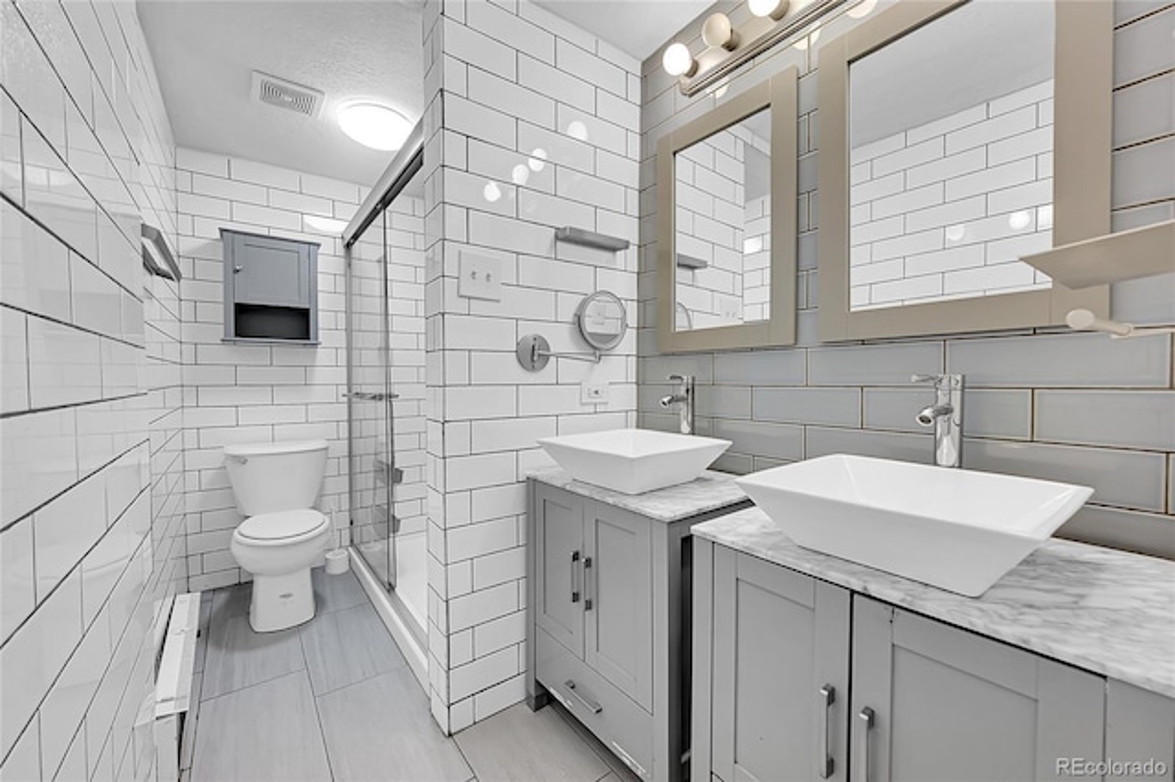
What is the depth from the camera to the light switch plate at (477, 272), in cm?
159.6
